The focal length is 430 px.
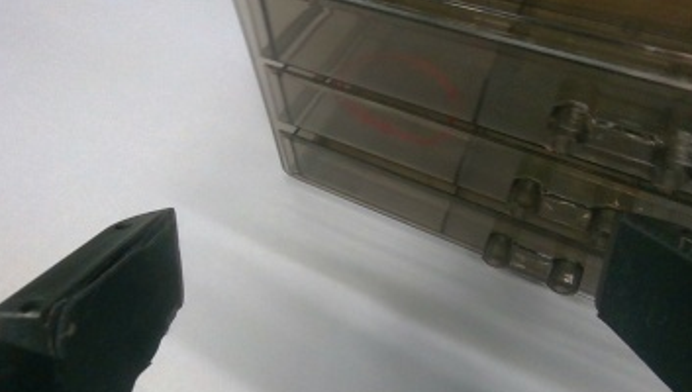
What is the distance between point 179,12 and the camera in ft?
0.961

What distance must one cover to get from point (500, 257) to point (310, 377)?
8.7 centimetres

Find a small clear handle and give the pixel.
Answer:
(616, 138)

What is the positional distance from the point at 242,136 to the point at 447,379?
0.155m

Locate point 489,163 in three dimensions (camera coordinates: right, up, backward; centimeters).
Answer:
(4.7, 1.1, -13.9)

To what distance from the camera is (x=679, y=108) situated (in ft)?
0.319

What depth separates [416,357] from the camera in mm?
164

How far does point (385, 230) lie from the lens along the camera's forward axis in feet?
0.638

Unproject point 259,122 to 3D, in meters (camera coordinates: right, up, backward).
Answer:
(-0.047, 0.040, -0.234)

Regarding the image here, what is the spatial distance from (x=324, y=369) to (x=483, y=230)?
83 mm

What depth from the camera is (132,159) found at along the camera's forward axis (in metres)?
0.226

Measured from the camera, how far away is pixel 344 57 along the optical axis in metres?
0.136

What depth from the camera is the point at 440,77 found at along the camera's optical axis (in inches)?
4.85

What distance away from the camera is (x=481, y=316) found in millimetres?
171

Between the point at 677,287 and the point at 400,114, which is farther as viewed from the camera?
the point at 400,114

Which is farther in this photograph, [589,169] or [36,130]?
[36,130]

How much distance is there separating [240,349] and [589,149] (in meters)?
0.142

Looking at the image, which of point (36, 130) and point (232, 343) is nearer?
point (232, 343)
